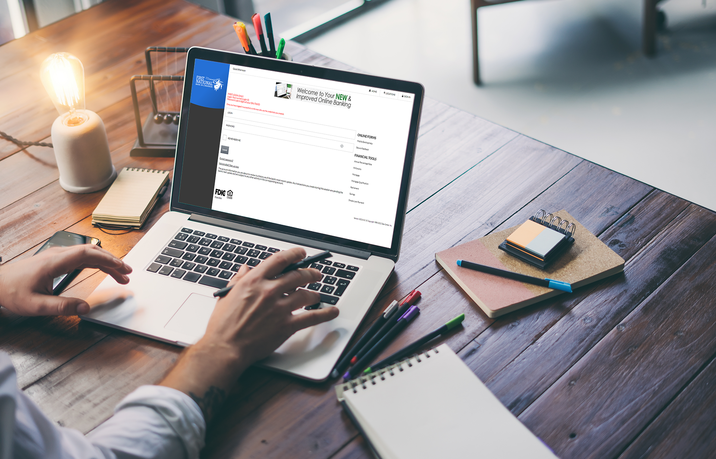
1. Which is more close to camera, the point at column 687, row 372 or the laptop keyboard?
the point at column 687, row 372
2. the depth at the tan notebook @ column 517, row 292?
782 millimetres
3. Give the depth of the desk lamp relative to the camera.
910 millimetres
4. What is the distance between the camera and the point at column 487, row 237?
855 millimetres
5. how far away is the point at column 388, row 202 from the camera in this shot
799 millimetres
